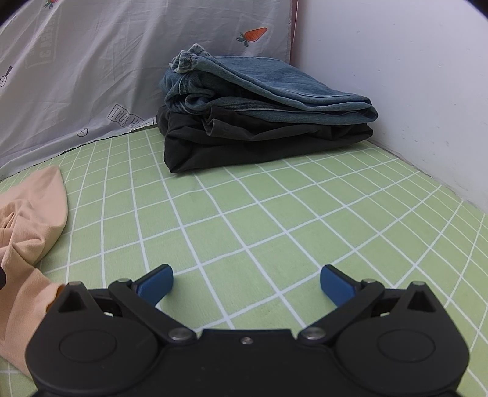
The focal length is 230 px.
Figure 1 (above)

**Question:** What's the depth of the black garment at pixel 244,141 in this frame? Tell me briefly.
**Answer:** Its depth is about 264 millimetres.

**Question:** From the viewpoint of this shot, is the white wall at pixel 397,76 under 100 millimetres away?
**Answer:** no

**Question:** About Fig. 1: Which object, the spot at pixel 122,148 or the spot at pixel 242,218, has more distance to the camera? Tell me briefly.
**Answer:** Probably the spot at pixel 122,148.

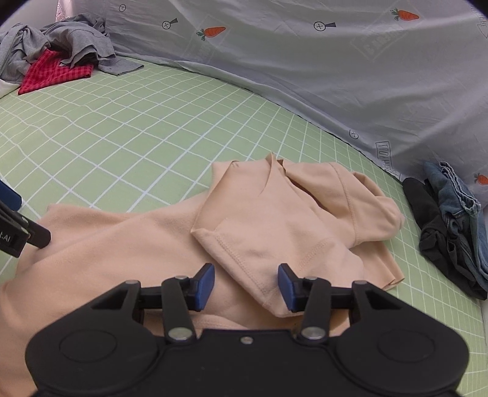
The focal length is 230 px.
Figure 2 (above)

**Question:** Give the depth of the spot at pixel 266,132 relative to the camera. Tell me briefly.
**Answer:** Roughly 399 millimetres.

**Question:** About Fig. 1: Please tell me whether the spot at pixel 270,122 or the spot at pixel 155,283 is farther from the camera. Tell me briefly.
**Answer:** My answer is the spot at pixel 270,122.

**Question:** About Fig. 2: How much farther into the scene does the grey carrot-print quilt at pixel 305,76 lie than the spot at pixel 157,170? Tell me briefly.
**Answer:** 220 millimetres farther.

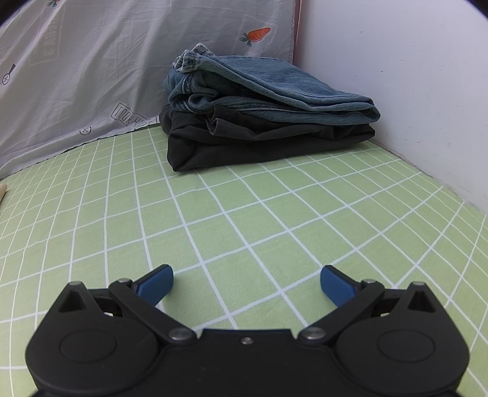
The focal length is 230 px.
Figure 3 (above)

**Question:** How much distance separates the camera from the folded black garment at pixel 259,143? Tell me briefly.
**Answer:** Estimated at 272 millimetres.

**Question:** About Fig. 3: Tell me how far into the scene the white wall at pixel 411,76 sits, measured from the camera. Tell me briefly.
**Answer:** Somewhere near 248 millimetres.

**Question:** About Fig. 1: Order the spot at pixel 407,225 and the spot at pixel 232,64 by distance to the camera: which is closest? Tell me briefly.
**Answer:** Going with the spot at pixel 407,225.

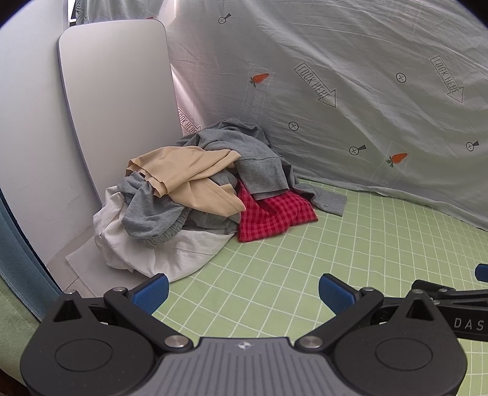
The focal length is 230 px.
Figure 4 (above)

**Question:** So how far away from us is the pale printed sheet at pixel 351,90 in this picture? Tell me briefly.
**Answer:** About 471 millimetres.

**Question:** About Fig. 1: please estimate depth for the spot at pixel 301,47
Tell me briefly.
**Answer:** 435 millimetres, roughly.

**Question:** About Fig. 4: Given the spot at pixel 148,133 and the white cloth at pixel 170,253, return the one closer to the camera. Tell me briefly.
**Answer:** The white cloth at pixel 170,253 is the nearer one.

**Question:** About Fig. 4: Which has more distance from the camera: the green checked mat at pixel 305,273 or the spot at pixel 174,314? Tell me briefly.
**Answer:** The green checked mat at pixel 305,273 lies farther out.

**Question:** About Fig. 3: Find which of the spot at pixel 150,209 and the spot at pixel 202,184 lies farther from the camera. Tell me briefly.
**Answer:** The spot at pixel 202,184 is more distant.

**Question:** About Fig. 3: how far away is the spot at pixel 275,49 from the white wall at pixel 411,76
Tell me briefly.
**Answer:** The distance is about 301 millimetres.

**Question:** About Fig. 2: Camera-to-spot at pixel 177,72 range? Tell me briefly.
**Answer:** 482 millimetres or so.

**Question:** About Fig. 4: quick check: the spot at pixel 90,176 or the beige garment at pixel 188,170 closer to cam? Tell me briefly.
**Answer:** The beige garment at pixel 188,170, it seems.

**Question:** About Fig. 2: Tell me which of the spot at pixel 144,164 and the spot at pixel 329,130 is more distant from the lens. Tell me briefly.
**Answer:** The spot at pixel 329,130, by depth.

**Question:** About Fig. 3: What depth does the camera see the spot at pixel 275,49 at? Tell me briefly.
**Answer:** Somewhere near 417 millimetres.

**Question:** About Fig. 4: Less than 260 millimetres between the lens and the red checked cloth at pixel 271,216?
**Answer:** no

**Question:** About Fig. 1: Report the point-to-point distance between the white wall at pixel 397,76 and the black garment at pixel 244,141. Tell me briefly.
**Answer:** Close to 288 millimetres.

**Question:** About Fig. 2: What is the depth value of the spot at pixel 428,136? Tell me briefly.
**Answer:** It's 410 millimetres away.

